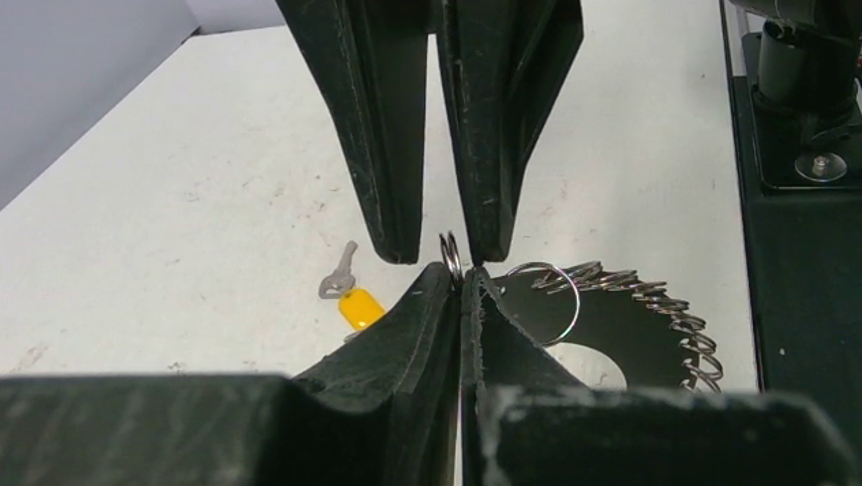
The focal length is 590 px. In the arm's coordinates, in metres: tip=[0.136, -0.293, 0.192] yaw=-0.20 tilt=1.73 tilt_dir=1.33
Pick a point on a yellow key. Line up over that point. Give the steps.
Yellow key: pixel (360, 307)
Spot straight below the gripper: below the image
Offset right in the image ~ -0.116 m
Offset up in the image ~ 0.151 m
Image right, in the arm's axes = (cos(yaw), sin(yaw)) = (cos(-0.20), sin(-0.20)) = (0.980, -0.199)
Image up, in the arm's axes = (-sin(yaw), cos(yaw)) = (0.199, 0.980)
Move = offset right * image right + offset up * image up = -0.116 * (0.980, -0.199) + 0.151 * (0.199, 0.980) = (-0.084, 0.171) m
Goal = tip + move = (0.136, -0.293) + (-0.084, 0.171) = (0.052, -0.122) m
Length of the move = sqrt((-0.084)**2 + 0.171**2) = 0.191 m
Lined up to begin with (within 0.02 m)? 0.191 >= 0.02, so no
